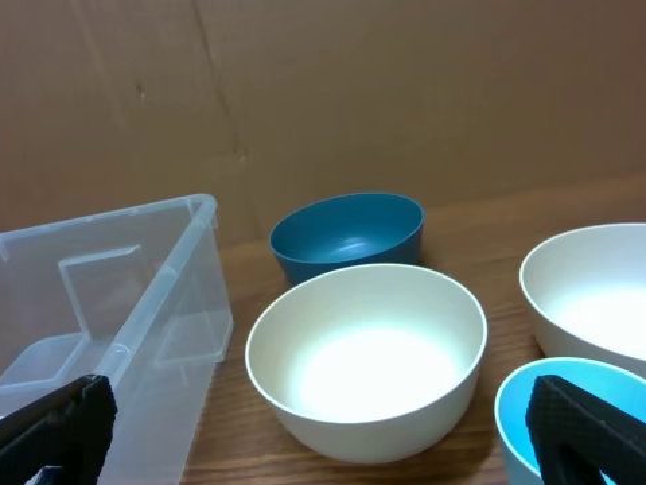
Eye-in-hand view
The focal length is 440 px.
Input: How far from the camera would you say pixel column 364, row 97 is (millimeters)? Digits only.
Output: 558
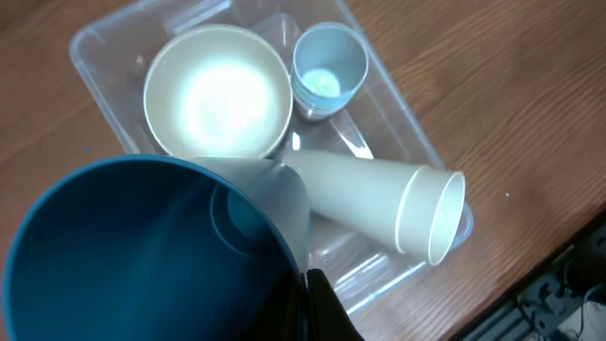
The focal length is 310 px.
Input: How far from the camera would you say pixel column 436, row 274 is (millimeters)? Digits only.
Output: 453
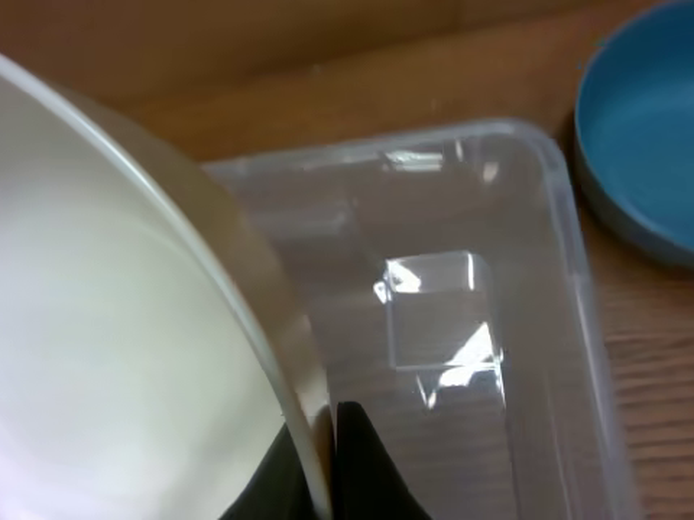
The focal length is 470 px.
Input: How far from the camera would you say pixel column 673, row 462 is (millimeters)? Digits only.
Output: 268
